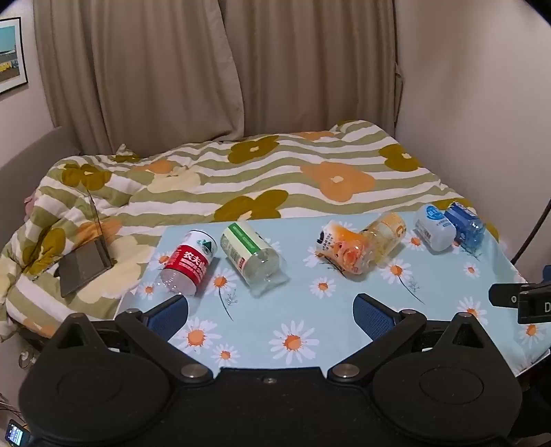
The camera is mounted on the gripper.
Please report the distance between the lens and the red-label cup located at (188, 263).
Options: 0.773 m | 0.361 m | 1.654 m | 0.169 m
0.361 m
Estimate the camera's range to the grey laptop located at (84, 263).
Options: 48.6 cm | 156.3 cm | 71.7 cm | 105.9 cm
71.7 cm
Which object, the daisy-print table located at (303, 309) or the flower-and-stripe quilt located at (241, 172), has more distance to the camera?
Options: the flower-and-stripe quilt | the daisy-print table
the flower-and-stripe quilt
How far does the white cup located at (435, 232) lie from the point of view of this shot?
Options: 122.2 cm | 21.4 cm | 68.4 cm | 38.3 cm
38.3 cm
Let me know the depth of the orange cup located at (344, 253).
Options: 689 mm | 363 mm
363 mm
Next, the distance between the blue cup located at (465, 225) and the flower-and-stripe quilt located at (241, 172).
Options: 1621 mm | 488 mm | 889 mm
889 mm
